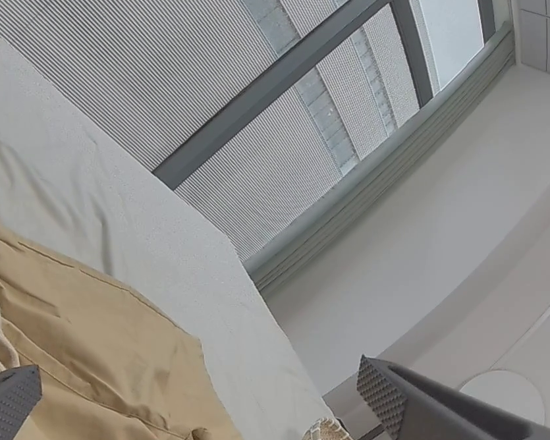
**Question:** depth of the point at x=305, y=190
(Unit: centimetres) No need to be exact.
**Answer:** 213 centimetres.

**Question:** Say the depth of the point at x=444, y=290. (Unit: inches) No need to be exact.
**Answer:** 77 inches.

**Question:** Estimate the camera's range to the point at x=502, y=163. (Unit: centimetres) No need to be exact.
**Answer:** 213 centimetres.

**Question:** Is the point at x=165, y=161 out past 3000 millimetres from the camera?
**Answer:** No.

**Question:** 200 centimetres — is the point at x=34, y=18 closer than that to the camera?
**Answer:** Yes.

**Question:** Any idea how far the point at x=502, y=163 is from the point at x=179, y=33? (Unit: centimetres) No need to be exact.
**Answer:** 214 centimetres.

